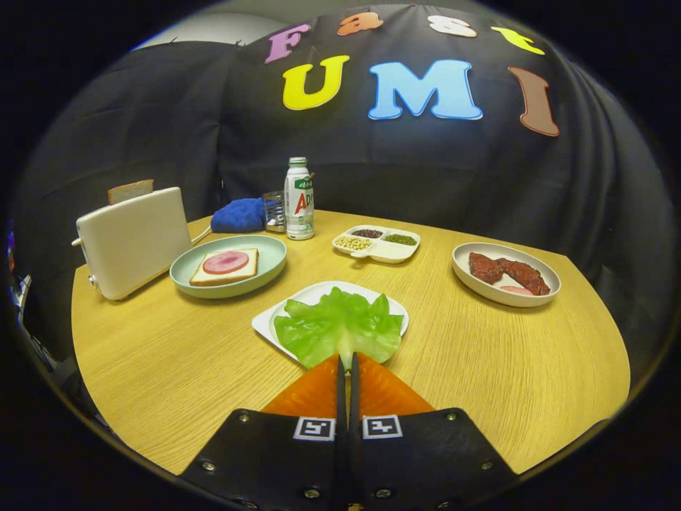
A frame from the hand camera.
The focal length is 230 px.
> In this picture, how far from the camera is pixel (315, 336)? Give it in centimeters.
17.6cm
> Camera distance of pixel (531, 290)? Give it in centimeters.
25.6cm
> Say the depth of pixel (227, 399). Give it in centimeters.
14.0cm
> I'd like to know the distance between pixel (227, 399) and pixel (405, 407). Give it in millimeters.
153mm
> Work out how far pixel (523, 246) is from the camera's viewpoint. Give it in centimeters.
47.4cm
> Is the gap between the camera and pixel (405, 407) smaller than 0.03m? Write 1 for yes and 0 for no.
0
